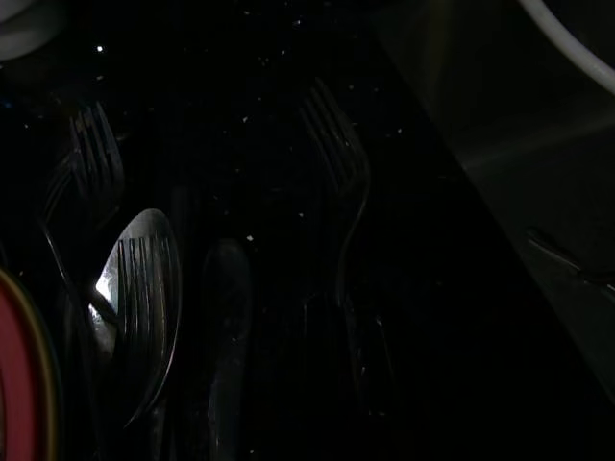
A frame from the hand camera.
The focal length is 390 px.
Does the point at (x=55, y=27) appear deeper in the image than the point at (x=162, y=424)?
yes
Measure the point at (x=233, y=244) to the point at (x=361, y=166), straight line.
2.6 inches
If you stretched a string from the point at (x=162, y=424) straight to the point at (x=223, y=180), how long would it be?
4.4 inches
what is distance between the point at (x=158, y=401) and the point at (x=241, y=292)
2.0 inches
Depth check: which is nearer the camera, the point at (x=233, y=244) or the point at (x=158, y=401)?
the point at (x=158, y=401)
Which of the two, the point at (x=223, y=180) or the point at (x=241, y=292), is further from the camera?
the point at (x=223, y=180)
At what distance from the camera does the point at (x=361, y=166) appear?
6.2 inches
